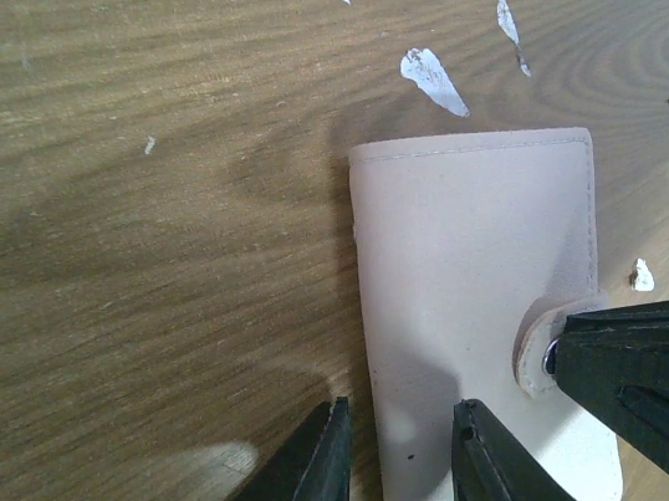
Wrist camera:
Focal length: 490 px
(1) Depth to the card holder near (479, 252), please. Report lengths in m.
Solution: 0.100 m.
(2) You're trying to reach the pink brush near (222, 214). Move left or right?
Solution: I can't answer that: there isn't a pink brush in the photo.
